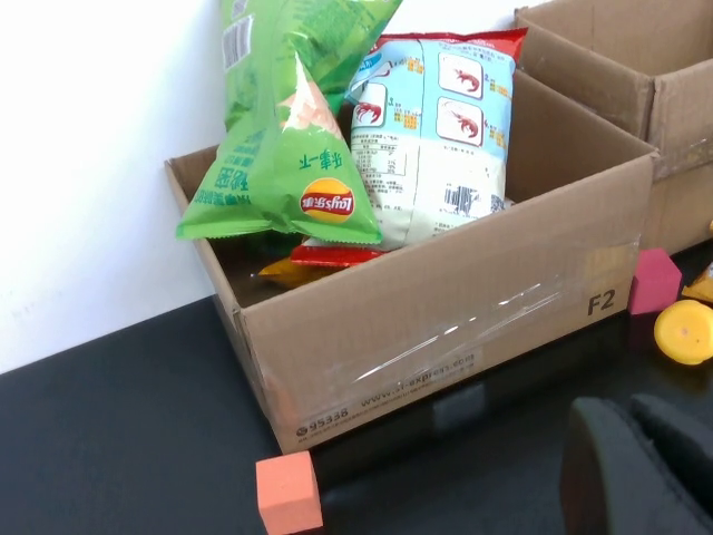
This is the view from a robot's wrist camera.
Is the spot at pixel (x=100, y=369) located more distant from the camera compared to the spot at pixel (x=247, y=205)? Write 1 for yes and 0 for no. -> 1
From the spot at pixel (x=149, y=196), how far is the spot at pixel (x=471, y=371)? Give it in m. -> 0.302m
Distance from camera to the spot at pixel (x=149, y=196): does it exceed 0.4m? Write 1 for yes and 0 for no. -> 1
i need the depth for the spot at pixel (x=192, y=487)
Give it in m. -> 0.488m
Say which is more distant from the camera: the spot at pixel (x=236, y=197) or the spot at pixel (x=471, y=371). -> the spot at pixel (x=471, y=371)
Quick one: depth of the spot at pixel (x=675, y=118)? Give it in m. -> 0.496m
